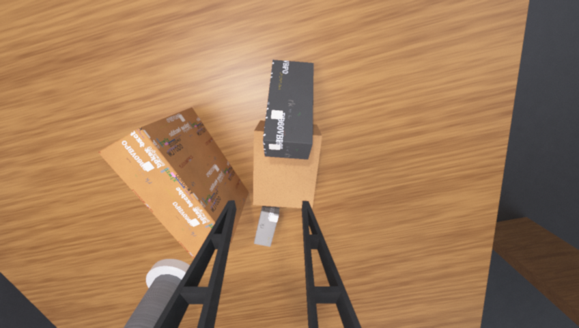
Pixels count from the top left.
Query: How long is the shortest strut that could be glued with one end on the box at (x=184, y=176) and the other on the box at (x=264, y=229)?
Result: Roughly 2.6 cm.
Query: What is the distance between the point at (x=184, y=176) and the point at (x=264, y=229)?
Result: Roughly 15.1 cm.
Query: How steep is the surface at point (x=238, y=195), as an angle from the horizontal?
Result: Roughly 90°.
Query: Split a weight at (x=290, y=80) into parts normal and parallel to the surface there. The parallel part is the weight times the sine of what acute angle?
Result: Roughly 48°.
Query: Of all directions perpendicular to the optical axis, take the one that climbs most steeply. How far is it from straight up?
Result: Roughly 67°.
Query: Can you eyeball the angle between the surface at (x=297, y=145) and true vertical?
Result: Roughly 50°.
